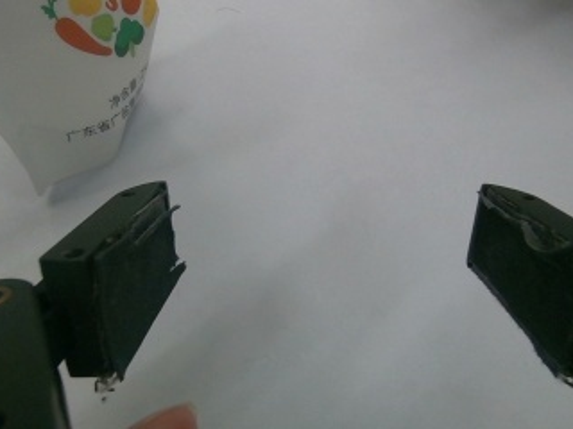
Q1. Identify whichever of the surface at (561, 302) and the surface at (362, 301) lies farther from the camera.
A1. surface at (362, 301)

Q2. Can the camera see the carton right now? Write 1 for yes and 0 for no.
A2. 1

